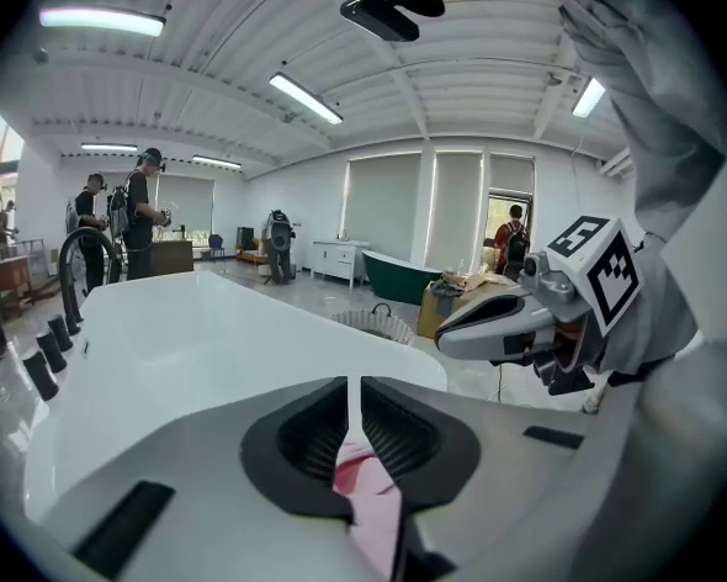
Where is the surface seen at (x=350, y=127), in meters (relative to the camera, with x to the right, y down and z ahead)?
(-0.197, -2.877, 2.624)

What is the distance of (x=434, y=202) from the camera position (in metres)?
2.875

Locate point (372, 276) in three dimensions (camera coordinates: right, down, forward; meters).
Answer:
(0.142, -0.217, 2.822)

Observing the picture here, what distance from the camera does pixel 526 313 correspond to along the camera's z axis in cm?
12.9

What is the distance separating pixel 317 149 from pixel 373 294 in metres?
3.278

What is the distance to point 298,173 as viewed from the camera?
3.901m

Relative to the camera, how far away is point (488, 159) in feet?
7.339

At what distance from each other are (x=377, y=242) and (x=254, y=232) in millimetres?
3814

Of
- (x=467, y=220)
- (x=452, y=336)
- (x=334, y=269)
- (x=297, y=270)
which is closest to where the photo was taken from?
(x=452, y=336)

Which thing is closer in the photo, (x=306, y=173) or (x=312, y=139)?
(x=312, y=139)

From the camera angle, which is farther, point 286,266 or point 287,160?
point 287,160

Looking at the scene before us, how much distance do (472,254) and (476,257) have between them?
87 mm

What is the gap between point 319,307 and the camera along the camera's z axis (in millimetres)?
2203

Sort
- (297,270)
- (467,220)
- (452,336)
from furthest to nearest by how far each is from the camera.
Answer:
(297,270) → (467,220) → (452,336)

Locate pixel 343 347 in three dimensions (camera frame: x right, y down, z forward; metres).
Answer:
(-0.058, 0.163, 0.524)

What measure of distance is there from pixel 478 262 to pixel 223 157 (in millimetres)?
5827

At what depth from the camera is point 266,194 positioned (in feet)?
14.807

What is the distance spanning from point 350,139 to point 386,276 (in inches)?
106.63

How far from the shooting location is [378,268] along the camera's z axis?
2703 mm

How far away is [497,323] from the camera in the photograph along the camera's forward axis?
140 millimetres

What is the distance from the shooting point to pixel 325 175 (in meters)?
3.593

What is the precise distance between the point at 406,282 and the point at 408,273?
0.493 feet
